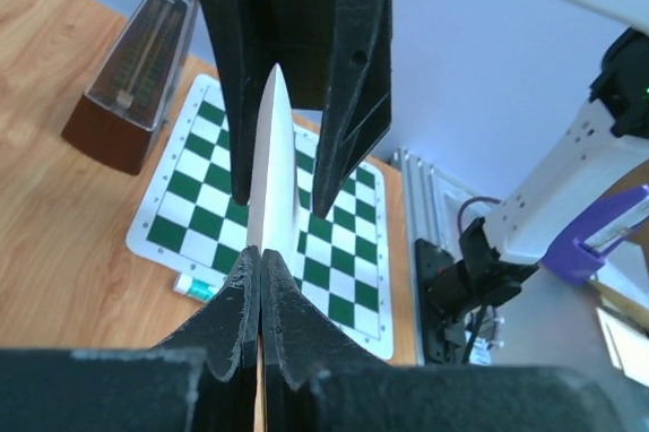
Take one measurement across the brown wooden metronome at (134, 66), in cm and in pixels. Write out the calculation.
Real size ~ 7.0 cm
Edge pixels: (109, 53), (175, 88)
Size in pixels = sqrt((175 - 109)**2 + (88 - 53)**2) = 75 px
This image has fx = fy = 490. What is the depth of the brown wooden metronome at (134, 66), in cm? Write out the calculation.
Depth = focal length * real size / size in pixels = 490 * 7.0 / 75 = 45.7 cm
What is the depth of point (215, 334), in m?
0.08
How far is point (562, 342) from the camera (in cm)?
77.3
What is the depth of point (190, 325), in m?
0.09
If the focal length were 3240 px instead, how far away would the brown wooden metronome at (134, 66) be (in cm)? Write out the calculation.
Depth = focal length * real size / size in pixels = 3240 * 7.0 / 75 = 302.4 cm
